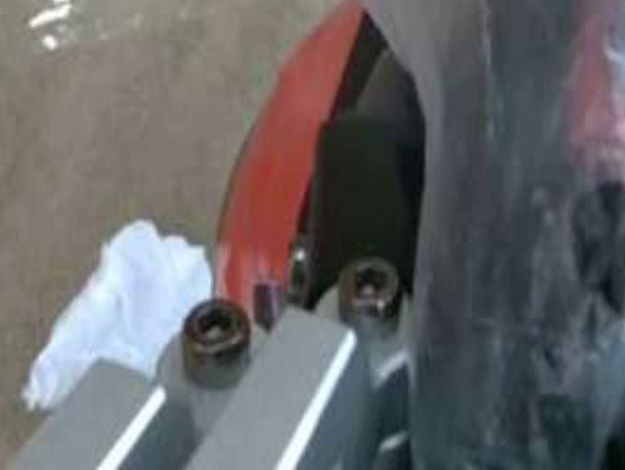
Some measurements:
Query: distance the spot at pixel (x=15, y=24) and the spot at pixel (x=53, y=45)
(in inches)
Result: 0.9 in
Query: How far is the spot at pixel (x=196, y=38) located from the spot at pixel (x=89, y=154) in inches?
Result: 3.3 in
Query: Depth estimate for the spot at pixel (x=196, y=38), please. (in inches)
Result: 19.0 in
